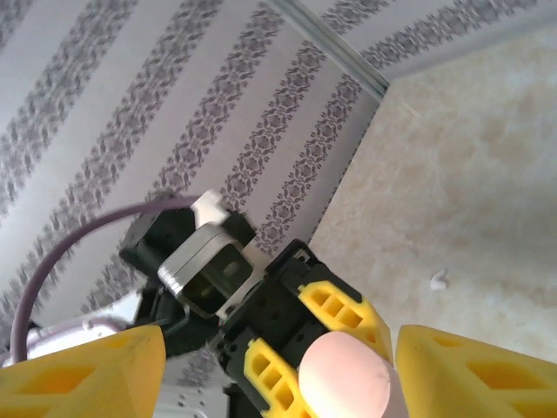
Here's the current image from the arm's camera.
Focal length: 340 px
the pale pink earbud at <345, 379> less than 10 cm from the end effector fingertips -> yes
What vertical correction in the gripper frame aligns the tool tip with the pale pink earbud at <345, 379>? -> 6.6 cm down
